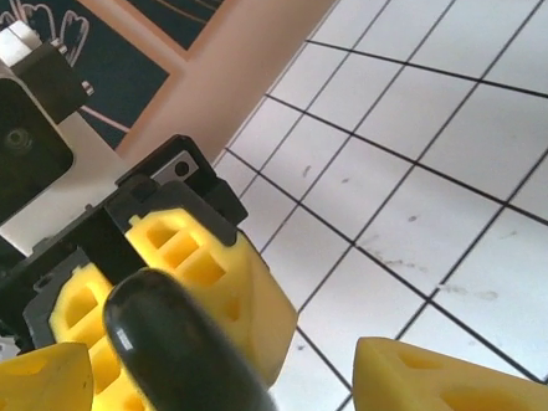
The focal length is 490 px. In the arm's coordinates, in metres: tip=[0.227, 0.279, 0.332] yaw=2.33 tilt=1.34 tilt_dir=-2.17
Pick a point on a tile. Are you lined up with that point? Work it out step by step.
Tile: at (511, 292)
Spot straight below the gripper: (236, 373)
Gap right in the image ≈ 0.009 m
Gap up in the image ≈ 0.160 m
Image right, in the arm's axes = (cos(yaw), sin(yaw)) = (cos(2.33), sin(2.33)) = (-0.688, 0.725)
Image up, in the arm's axes = (-sin(yaw), cos(yaw)) = (-0.725, -0.688)
Move = gap right · image right + gap up · image up = 0.009 · (-0.688, 0.725) + 0.160 · (-0.725, -0.688) = (-0.122, -0.104) m
Goal = tip + move = (0.227, 0.279) + (-0.122, -0.104) = (0.105, 0.175) m
Distance to move = √((-0.122)² + (-0.104)²) = 0.160 m
Lined up (within 0.02 m)? 0.160 ≥ 0.02, so no
